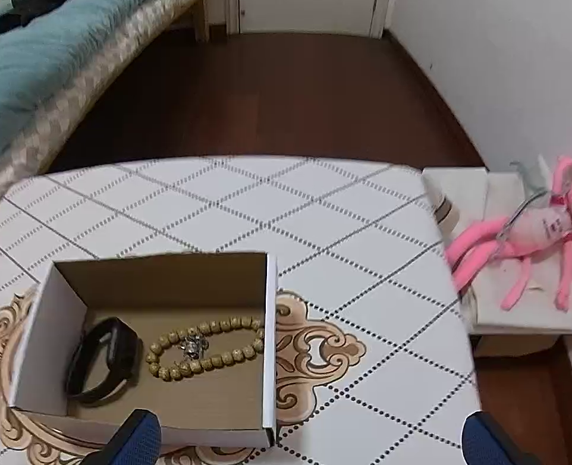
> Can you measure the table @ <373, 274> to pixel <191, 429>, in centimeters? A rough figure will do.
21
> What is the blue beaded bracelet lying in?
The beaded bracelet is tan rather than blue, and it's lying in an open box.
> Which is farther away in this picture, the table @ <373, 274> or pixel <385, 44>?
pixel <385, 44>
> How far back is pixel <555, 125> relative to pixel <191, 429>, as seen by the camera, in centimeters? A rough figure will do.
51
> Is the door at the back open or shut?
The door at the back looks shut.
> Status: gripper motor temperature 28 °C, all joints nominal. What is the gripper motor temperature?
28 °C
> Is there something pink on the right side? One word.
Yes
